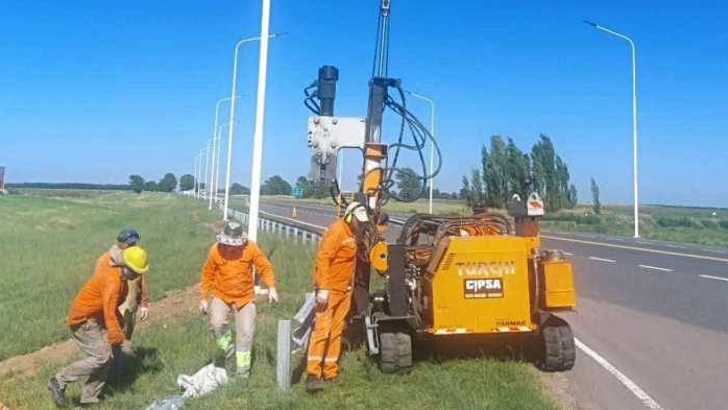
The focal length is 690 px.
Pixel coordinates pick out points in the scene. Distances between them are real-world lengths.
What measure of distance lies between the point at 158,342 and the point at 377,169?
3755 millimetres

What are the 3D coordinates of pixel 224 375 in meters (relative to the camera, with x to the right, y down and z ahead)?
(-1.35, 1.65, 6.67)

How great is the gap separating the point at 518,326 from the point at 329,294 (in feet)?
6.75

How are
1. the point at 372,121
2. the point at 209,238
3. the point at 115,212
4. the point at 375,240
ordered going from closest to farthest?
the point at 375,240
the point at 372,121
the point at 209,238
the point at 115,212

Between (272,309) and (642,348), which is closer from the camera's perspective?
(642,348)

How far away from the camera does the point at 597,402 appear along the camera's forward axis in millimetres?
6189

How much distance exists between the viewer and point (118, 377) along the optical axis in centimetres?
727

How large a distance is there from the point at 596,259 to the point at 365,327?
14309mm

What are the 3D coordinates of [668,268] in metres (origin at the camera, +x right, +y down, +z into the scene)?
(7.81, 1.63, 17.45)

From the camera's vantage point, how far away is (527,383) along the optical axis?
6464mm

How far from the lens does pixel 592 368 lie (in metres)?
7.45

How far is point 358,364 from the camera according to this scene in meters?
7.35

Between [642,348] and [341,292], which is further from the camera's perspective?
[642,348]

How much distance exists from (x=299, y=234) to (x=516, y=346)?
15.8m

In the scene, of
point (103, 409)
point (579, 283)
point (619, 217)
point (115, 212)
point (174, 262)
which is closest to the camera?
point (103, 409)

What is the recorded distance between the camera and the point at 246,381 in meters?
6.69

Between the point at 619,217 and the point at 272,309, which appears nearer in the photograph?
the point at 272,309

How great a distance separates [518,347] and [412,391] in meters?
2.25

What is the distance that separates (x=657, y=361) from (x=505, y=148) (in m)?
50.3

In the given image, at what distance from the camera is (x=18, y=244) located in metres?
32.6

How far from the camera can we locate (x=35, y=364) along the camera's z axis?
9503mm

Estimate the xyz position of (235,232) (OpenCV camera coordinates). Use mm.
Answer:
(-1334, 282, 7138)

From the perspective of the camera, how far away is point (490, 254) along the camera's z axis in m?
7.09
